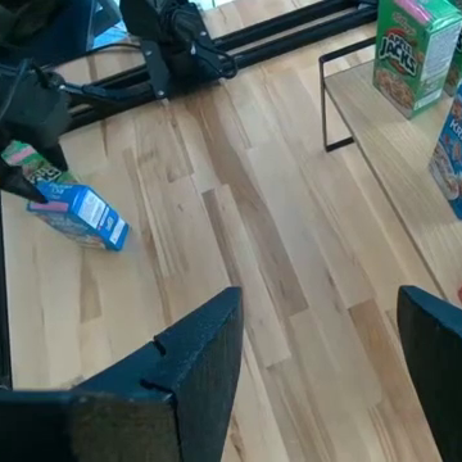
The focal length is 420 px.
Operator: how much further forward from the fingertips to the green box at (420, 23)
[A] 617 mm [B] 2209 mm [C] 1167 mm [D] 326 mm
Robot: [D] 326 mm
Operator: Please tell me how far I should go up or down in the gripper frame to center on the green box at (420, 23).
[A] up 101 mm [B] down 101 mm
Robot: [A] up 101 mm
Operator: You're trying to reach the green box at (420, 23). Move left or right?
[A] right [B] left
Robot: [A] right
